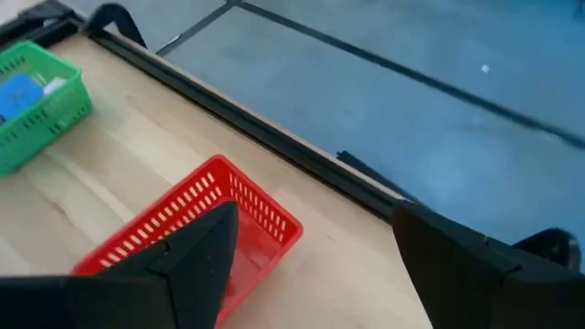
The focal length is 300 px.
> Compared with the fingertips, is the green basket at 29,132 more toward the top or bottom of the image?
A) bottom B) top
B
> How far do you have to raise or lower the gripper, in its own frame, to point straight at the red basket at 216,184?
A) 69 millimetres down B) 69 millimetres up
A
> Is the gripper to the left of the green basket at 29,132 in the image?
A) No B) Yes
A
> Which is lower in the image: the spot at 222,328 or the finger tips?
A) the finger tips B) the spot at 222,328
B
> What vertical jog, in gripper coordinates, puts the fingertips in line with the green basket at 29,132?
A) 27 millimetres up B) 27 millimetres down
B
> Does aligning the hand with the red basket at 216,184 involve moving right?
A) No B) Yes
A
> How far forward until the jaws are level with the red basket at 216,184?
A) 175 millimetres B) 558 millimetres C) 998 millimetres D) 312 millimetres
A
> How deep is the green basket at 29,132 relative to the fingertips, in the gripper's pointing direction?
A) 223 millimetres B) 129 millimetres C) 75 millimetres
A
